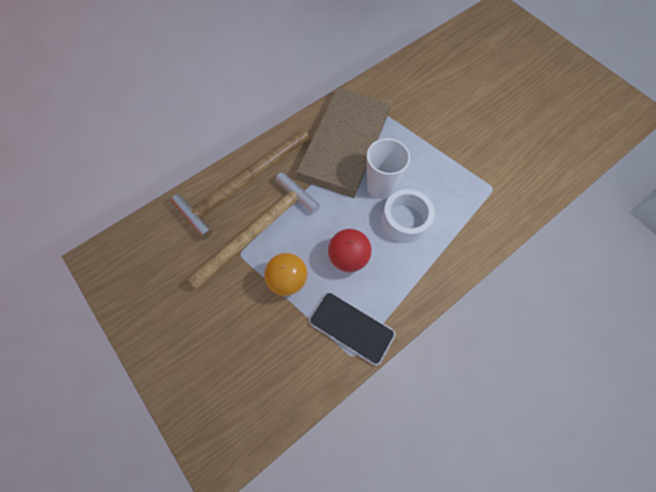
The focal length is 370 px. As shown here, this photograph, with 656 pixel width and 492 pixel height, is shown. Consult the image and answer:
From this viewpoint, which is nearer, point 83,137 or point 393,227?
point 393,227

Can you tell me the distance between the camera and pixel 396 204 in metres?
0.77

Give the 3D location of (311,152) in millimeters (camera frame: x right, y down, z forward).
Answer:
(-36, -202, 794)

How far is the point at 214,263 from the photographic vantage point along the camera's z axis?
0.70 metres

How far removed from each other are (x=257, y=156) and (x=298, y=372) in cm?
47.2

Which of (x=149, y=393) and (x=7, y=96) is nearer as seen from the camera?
(x=149, y=393)

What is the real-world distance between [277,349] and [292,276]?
140 mm

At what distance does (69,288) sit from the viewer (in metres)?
1.51

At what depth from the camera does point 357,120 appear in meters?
0.83

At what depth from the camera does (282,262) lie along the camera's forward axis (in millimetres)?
655

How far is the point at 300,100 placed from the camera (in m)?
1.88

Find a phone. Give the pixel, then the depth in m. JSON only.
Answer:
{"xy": [352, 328], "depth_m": 0.678}

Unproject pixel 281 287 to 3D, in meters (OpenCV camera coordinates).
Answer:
(-0.083, 0.074, 0.652)

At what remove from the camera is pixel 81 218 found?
5.341 ft

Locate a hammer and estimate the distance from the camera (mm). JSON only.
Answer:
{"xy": [256, 228], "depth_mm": 734}

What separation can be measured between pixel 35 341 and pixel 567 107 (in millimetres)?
1934

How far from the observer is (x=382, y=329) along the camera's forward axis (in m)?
0.68

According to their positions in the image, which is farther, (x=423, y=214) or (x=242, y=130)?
(x=242, y=130)

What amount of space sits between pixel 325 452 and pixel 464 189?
3.399ft
